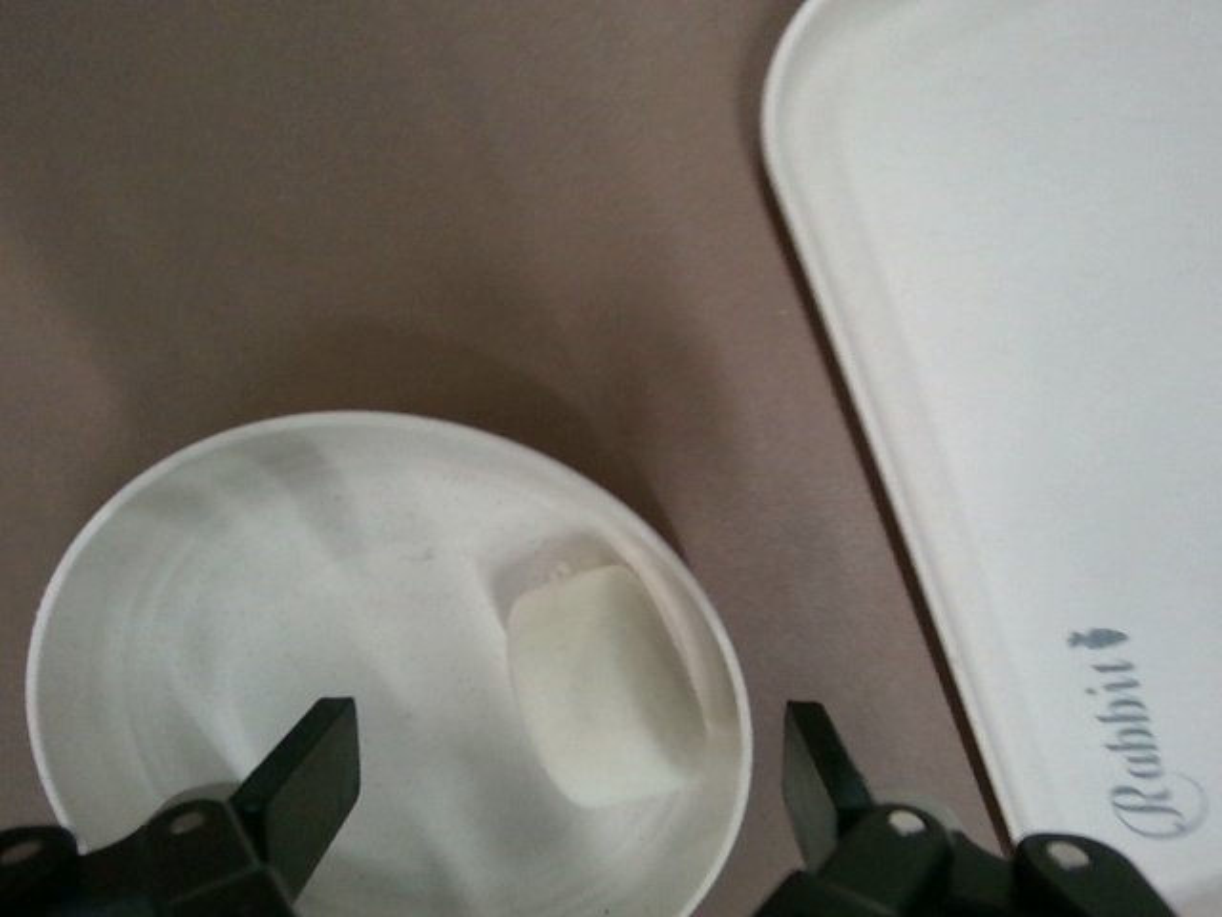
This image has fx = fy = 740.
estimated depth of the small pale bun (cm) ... 20.4
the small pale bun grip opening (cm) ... 4.8
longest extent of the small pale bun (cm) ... 6.7
